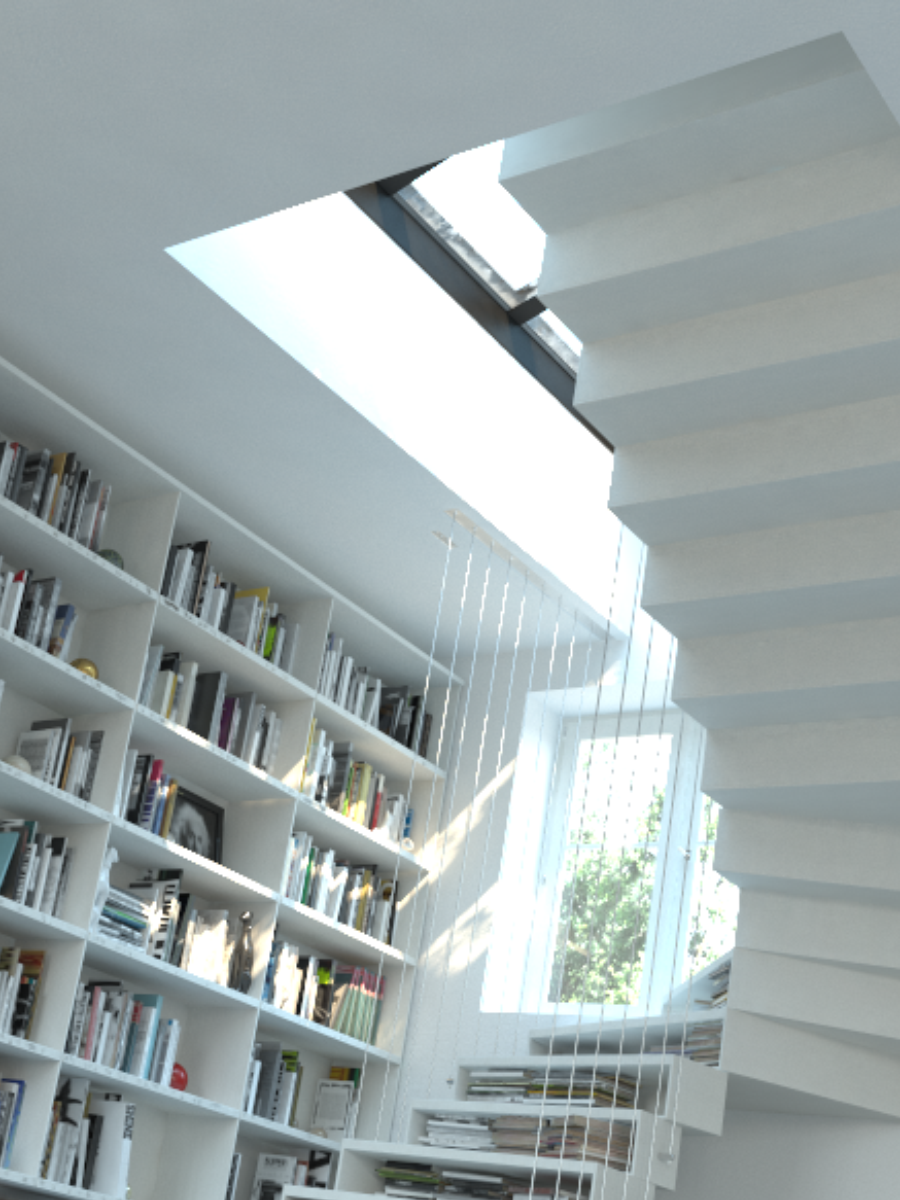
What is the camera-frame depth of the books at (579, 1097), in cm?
541.4
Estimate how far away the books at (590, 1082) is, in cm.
543.3
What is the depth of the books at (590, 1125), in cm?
509.2
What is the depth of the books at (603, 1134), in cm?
509.2
